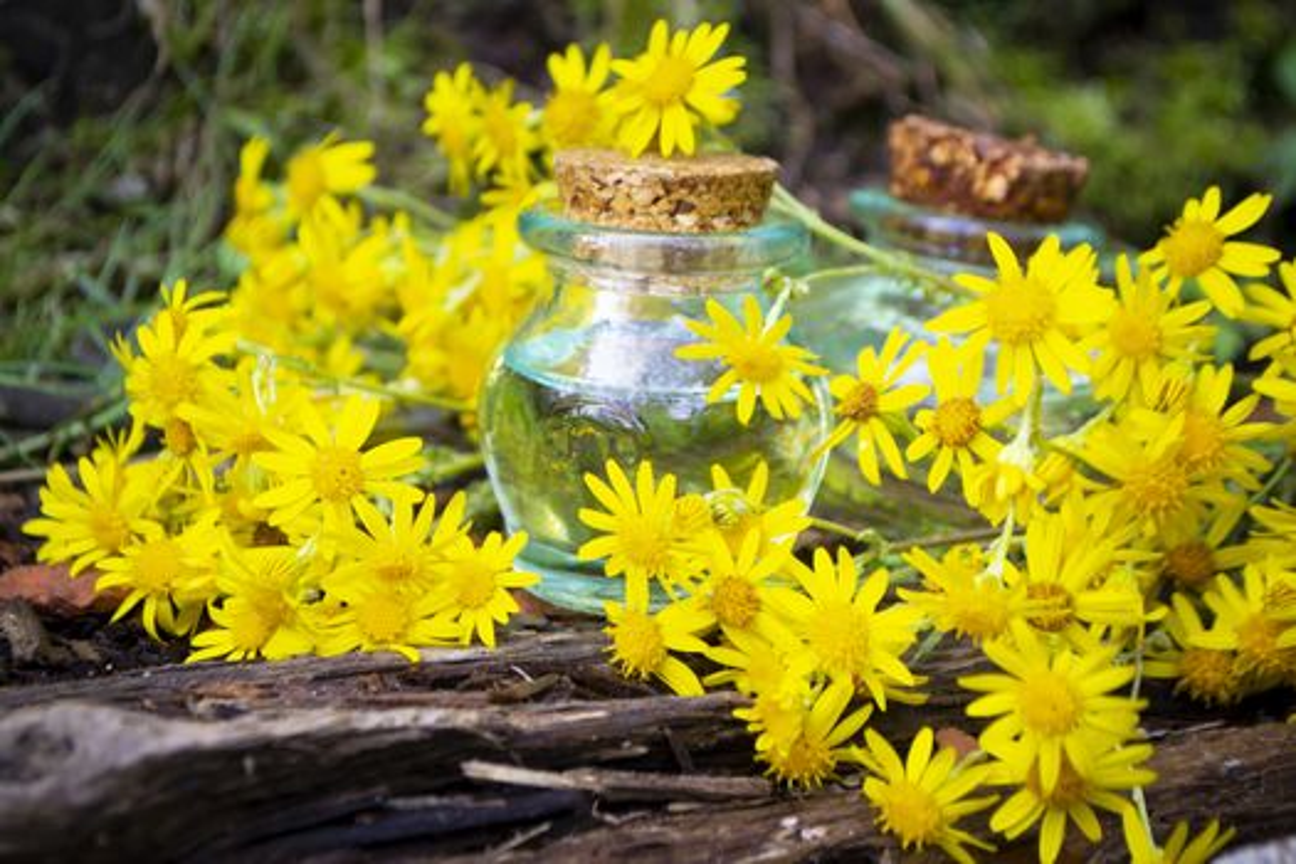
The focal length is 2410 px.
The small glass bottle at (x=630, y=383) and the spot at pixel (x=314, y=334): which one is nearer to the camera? The small glass bottle at (x=630, y=383).
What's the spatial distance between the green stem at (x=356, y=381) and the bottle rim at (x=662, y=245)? 6.1 centimetres.
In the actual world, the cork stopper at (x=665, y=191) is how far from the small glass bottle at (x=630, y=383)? 2.8 centimetres.
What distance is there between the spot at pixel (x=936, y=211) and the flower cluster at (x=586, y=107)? 6.2 centimetres.
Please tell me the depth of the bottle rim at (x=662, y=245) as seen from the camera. 34.6 centimetres.
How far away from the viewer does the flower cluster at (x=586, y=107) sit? 38.0 centimetres.
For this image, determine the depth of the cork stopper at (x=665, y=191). 34.3 centimetres.
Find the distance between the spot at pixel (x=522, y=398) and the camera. 35.6 centimetres.
